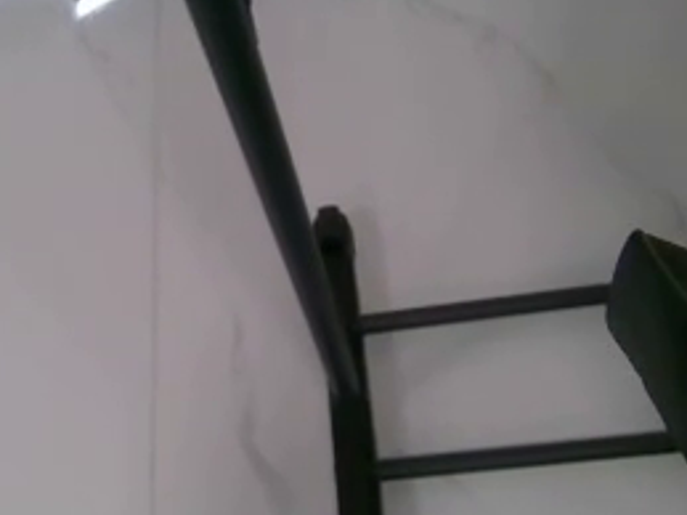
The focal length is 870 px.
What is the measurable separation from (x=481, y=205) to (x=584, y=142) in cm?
12.3

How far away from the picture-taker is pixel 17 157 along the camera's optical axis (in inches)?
37.81

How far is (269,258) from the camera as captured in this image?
855 millimetres

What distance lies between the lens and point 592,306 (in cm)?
79.3

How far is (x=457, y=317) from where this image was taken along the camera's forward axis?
81.0 cm

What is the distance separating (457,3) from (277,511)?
1.964ft

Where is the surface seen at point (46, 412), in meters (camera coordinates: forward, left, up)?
(0.798, 0.289, -0.151)

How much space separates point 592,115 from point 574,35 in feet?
0.350

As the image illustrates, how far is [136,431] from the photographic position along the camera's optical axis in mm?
782

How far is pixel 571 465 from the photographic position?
2.412 feet

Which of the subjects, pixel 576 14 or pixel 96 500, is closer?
pixel 96 500

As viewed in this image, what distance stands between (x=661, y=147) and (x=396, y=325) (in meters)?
0.315

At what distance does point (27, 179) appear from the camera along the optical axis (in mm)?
943

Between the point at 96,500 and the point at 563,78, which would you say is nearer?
the point at 96,500

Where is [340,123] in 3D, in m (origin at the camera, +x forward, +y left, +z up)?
(0.936, 0.006, 0.143)

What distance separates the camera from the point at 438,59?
96.5 centimetres

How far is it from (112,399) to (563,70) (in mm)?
573

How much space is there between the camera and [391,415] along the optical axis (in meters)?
0.769

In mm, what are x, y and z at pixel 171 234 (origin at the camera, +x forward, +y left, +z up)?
(886, 182, 23)

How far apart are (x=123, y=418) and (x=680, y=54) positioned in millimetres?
669
